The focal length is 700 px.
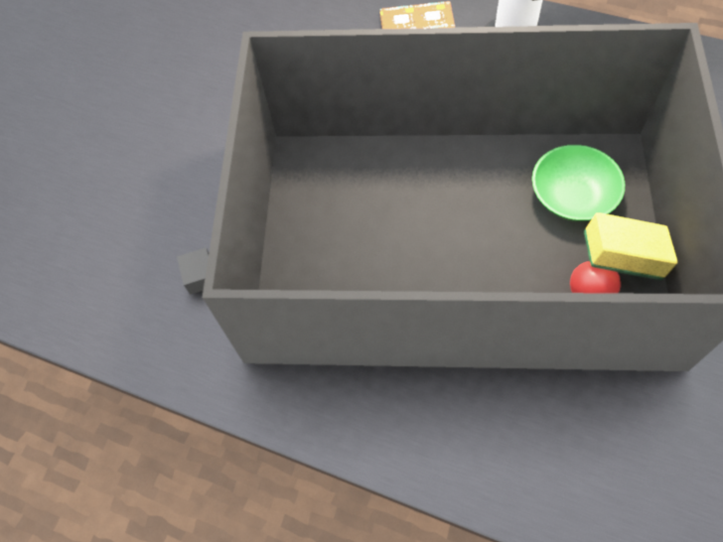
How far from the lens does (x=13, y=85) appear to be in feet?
4.033

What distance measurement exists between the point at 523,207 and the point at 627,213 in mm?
151

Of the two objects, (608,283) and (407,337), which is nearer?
(407,337)

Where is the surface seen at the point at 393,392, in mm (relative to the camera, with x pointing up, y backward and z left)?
(-164, -937, -44)

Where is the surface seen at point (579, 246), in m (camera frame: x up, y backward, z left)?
(0.035, -1.016, -0.317)

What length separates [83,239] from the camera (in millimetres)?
1075

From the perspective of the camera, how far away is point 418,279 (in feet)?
3.306

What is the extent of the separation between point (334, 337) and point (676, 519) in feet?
1.545

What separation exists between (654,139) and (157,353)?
0.789 metres

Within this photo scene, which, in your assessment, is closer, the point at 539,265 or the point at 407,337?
the point at 407,337

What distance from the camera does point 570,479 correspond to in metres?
0.873

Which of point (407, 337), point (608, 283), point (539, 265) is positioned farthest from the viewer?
point (539, 265)

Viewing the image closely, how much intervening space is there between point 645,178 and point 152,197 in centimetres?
76.5

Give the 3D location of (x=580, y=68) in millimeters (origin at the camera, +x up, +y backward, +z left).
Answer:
(283, -978, -306)

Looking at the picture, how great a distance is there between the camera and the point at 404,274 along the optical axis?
101.3 cm

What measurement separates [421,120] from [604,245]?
354mm

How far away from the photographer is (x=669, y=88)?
0.977 metres

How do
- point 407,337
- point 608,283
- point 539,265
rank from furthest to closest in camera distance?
1. point 539,265
2. point 608,283
3. point 407,337

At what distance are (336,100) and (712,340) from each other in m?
0.613

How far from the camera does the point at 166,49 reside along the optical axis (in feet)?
4.092

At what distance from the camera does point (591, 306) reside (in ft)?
2.470

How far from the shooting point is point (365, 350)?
90.4 centimetres
